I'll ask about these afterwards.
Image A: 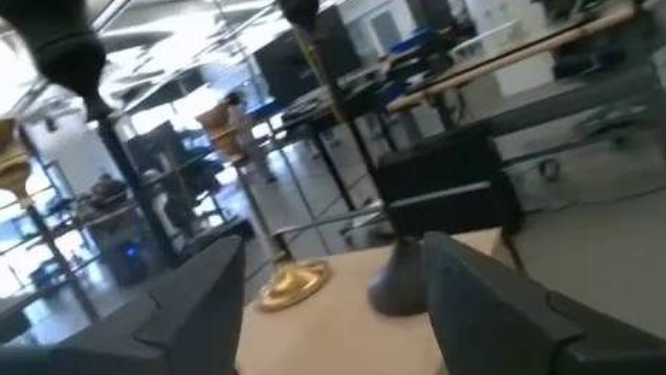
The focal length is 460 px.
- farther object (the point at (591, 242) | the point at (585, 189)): the point at (585, 189)
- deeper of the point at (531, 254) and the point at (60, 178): the point at (60, 178)
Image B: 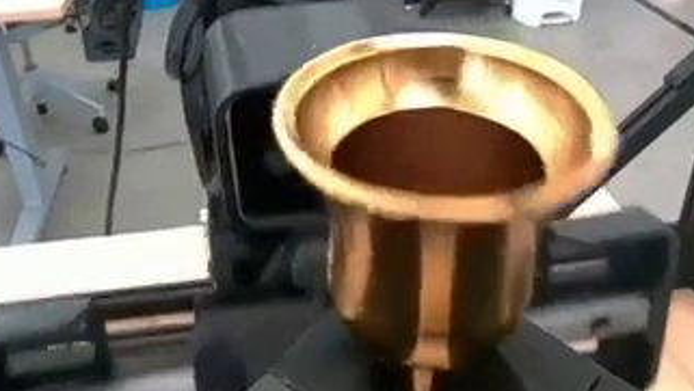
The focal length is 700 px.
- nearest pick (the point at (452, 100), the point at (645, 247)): the point at (452, 100)
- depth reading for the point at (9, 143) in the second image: 7.1 feet
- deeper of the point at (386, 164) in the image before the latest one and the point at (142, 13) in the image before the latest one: the point at (142, 13) in the image before the latest one
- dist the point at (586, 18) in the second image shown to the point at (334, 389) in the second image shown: 13.8 feet
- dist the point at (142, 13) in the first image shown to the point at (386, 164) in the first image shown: 11.4 feet
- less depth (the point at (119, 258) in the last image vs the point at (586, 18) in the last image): the point at (119, 258) in the last image
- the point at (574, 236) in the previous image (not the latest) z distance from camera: 7.2 feet
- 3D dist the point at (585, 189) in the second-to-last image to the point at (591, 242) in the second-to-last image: 1.8 feet
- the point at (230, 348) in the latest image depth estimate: 0.5 feet
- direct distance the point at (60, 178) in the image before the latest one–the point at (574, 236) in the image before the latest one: 15.4 feet
